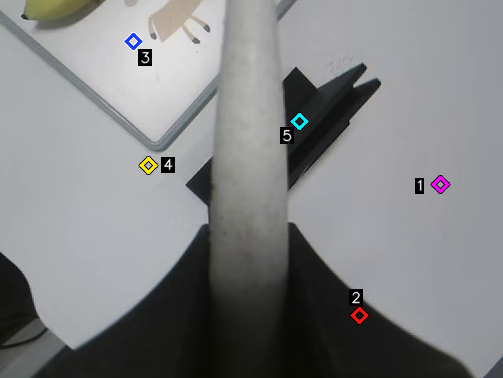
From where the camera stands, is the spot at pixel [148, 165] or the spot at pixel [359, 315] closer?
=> spot at pixel [359, 315]
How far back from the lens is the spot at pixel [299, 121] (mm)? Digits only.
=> 305
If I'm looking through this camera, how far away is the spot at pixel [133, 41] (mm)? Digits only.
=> 357
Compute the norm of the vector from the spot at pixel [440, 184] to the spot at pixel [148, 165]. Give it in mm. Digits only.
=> 295
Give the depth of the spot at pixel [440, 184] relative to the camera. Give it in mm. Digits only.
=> 401
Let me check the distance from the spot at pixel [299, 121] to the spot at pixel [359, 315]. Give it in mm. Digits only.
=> 244
